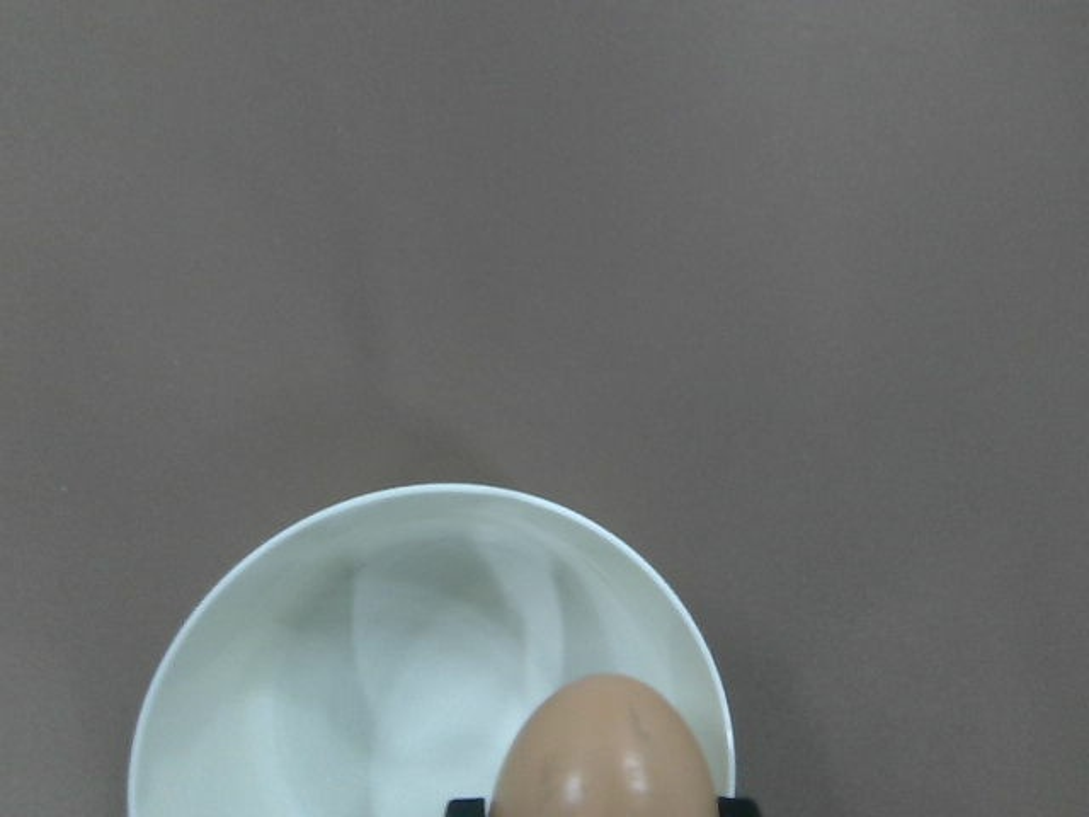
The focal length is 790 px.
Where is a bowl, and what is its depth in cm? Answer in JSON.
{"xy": [361, 671], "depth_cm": 19.9}
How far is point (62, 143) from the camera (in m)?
0.199
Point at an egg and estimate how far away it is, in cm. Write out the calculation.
Location: (603, 749)
Opposite edges: (513, 745), (698, 745)
Size in the image = 698 − 513 = 185 px
Real size ≈ 3.5 cm
Depth = focal length × real size / size in the image = 790 × 3.5 / 185 = 14.9 cm
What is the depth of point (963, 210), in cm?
22.5
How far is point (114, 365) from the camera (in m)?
0.199
